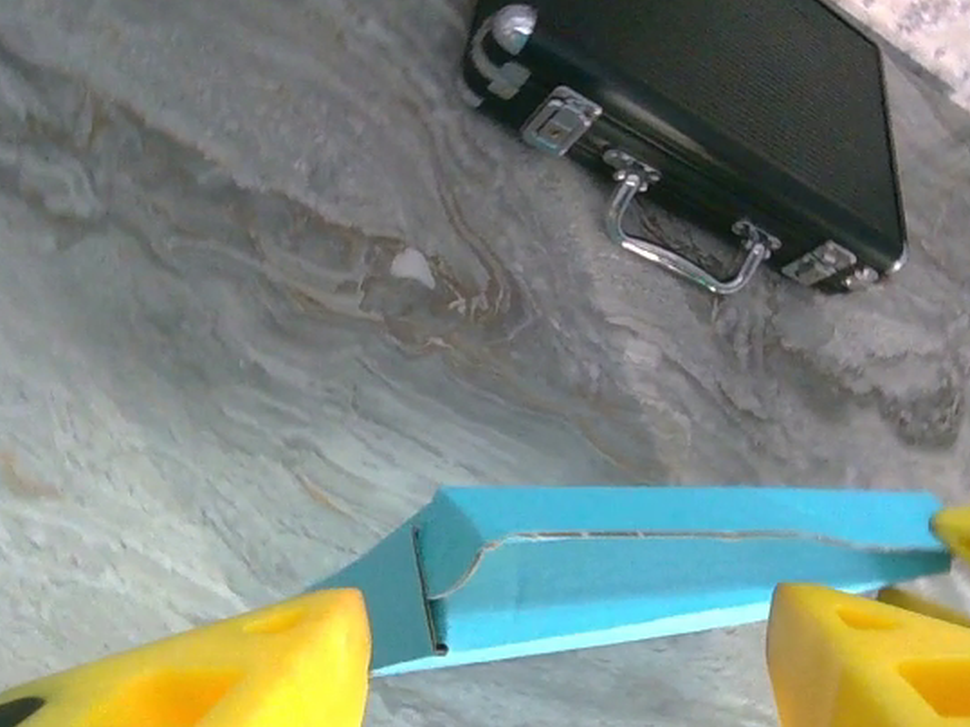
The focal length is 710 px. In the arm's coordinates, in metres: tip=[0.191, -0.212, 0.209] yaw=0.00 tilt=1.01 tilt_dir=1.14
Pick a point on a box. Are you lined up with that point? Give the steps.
Box: at (671, 567)
Going straight down, the gripper lands at: (254, 661)
Gap right in the image ≈ 0.069 m
Gap up in the image ≈ 0.020 m
Image right, in the arm's axes = (cos(yaw), sin(yaw)) = (cos(0.00), sin(0.00)) = (1.000, 0.000)
Image up, in the arm's axes = (-sin(yaw), cos(yaw)) = (0.000, 1.000)
Move = gap right · image right + gap up · image up = 0.069 · (1.000, 0.000) + 0.020 · (0.000, 1.000) = (0.069, 0.020) m
Goal = tip + move = (0.191, -0.212) + (0.069, 0.020) = (0.260, -0.192) m
Length of the move = √(0.069² + 0.020²) = 0.072 m
Lined up (within 0.02 m)? 0.072 ≥ 0.02, so no
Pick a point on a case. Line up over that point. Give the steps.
Case: at (691, 89)
Going straight down, the gripper lands at: (254, 661)
Gap right in the image ≈ 0.158 m
Gap up in the image ≈ 0.283 m
Image right, in the arm's axes = (cos(yaw), sin(yaw)) = (cos(0.00), sin(0.00)) = (1.000, 0.000)
Image up, in the arm's axes = (-sin(yaw), cos(yaw)) = (0.000, 1.000)
Move = gap right · image right + gap up · image up = 0.158 · (1.000, 0.000) + 0.283 · (0.000, 1.000) = (0.158, 0.283) m
Goal = tip + move = (0.191, -0.212) + (0.158, 0.283) = (0.349, 0.071) m
Length of the move = √(0.158² + 0.283²) = 0.324 m
Lined up before moving (within 0.02 m)? 0.324 ≥ 0.02, so no
